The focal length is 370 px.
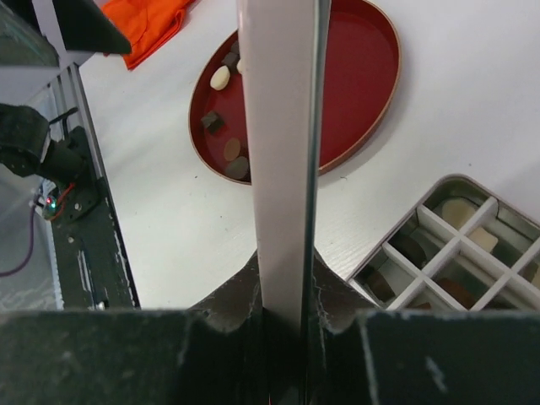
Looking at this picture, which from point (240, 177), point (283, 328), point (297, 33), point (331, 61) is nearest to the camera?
point (297, 33)

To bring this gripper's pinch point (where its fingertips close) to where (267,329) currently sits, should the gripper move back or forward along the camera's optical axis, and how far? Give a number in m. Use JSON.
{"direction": "back", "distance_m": 0.059}

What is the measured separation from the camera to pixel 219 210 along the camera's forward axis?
481mm

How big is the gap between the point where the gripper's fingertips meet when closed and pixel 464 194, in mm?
234

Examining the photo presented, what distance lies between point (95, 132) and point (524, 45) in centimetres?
66.2

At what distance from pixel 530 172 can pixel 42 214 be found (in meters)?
0.69

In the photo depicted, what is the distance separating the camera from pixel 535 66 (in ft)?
1.20

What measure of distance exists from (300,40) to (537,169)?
0.37m

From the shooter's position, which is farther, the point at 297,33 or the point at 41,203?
the point at 41,203

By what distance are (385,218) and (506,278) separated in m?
0.13

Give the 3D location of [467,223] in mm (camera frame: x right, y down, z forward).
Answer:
(164, 17, 292)

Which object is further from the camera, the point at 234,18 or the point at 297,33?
the point at 234,18

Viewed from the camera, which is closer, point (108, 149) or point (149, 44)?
point (108, 149)

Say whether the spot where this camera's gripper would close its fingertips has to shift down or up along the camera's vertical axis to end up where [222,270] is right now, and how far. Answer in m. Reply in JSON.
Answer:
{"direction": "down", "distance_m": 0.065}

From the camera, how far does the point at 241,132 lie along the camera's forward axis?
509mm

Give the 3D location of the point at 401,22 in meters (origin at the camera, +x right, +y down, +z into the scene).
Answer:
(0.171, -0.234, 0.464)

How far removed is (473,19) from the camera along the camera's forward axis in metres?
0.42

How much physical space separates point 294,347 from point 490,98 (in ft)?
1.29

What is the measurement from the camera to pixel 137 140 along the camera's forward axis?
2.007ft

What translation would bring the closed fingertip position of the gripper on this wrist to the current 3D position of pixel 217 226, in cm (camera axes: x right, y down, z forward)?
(-7.4, 1.4, 32.4)

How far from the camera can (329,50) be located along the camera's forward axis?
49.8cm

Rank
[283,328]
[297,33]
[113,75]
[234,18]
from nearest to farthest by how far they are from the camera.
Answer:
1. [297,33]
2. [283,328]
3. [234,18]
4. [113,75]

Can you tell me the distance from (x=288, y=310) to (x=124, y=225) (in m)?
0.51

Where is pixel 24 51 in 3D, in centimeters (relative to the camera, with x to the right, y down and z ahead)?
(-18.2, -11.3, 28.0)

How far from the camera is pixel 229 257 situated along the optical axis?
0.45m

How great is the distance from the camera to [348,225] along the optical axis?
1.293 ft

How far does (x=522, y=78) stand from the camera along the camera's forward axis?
0.37m
